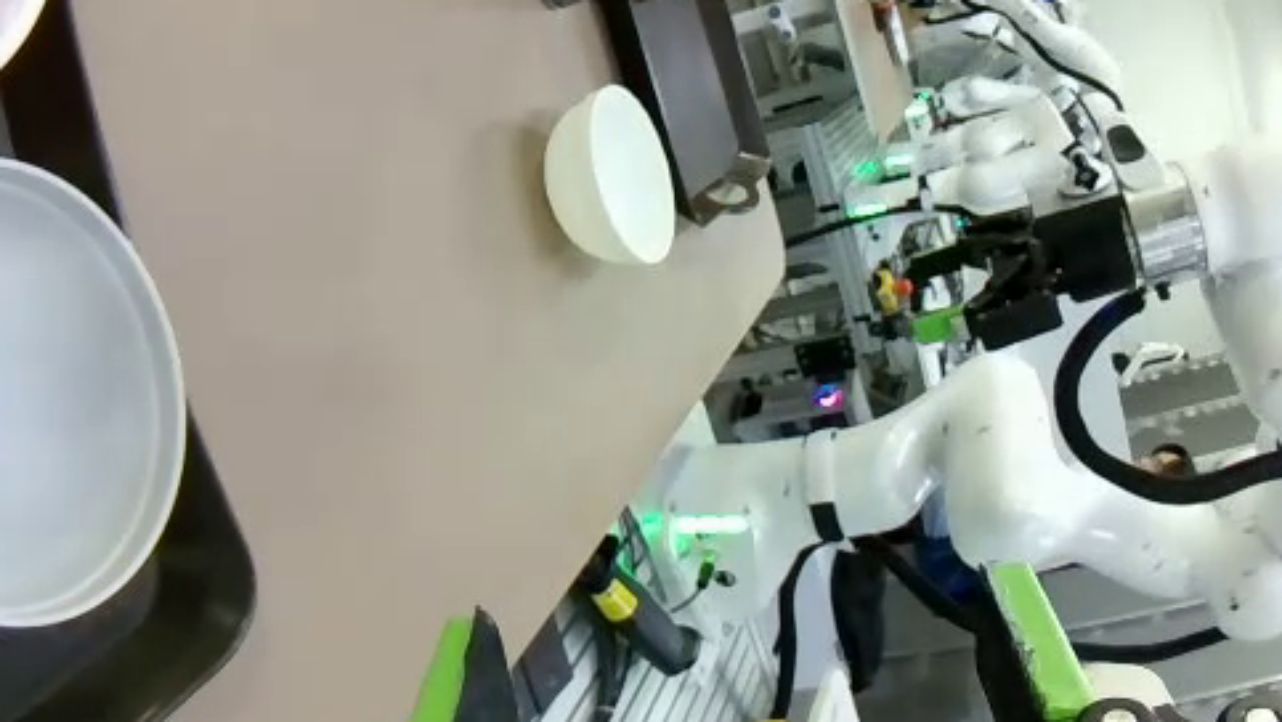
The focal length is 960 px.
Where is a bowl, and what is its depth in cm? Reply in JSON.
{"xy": [603, 163], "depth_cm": 57.6}
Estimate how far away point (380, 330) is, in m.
0.44
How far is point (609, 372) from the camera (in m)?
0.65
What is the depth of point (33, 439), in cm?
24.3
